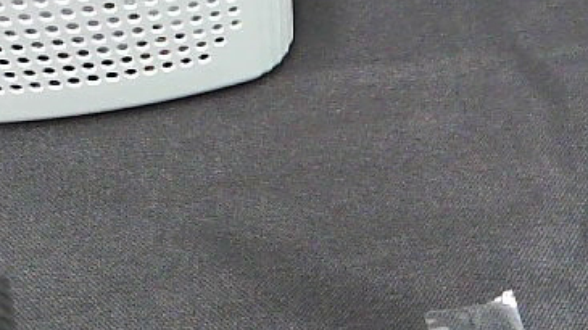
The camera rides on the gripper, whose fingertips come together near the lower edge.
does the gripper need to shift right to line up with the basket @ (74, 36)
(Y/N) N
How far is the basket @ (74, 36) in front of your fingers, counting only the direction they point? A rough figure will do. 0.30 m
